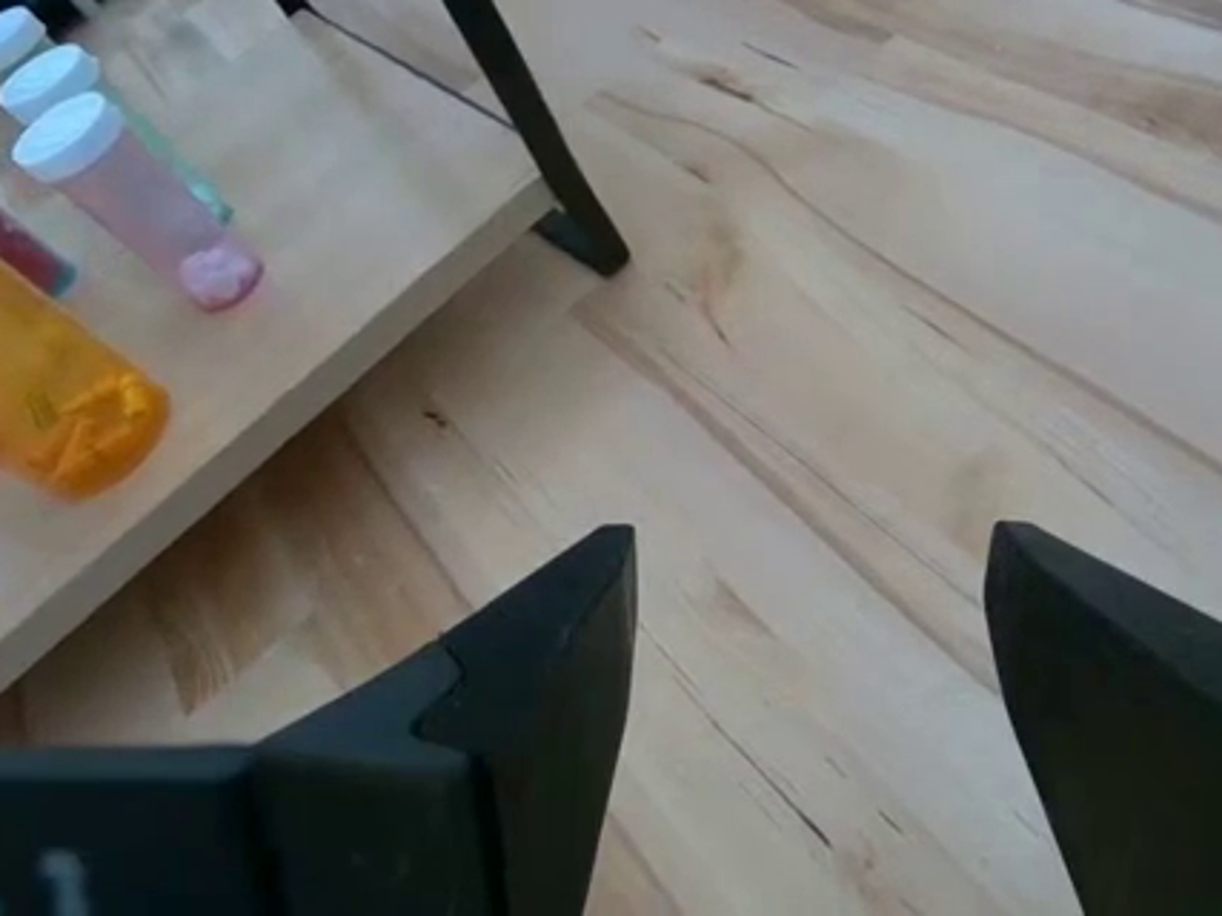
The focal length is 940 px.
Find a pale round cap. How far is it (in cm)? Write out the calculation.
Location: (72, 133)
Edge pixels: (32, 174), (105, 101)
Size in pixels = √((105 − 32)² + (174 − 101)²) = 103 px
True size ≈ 2.6 cm
Distance = focal length × true size / size in pixels = 940 × 2.6 / 103 = 23.7 cm
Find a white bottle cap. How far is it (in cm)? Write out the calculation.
Location: (61, 72)
Edge pixels: (5, 105), (90, 58)
Size in pixels = √((90 − 5)² + (105 − 58)²) = 97 px
True size ≈ 2.6 cm
Distance = focal length × true size / size in pixels = 940 × 2.6 / 97 = 25.2 cm
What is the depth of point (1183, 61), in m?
0.275
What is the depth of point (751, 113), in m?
0.323
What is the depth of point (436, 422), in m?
0.285
